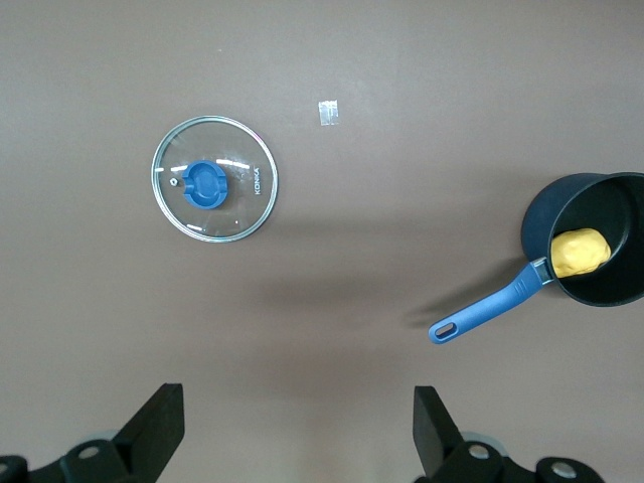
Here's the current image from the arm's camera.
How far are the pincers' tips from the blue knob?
38.6 cm
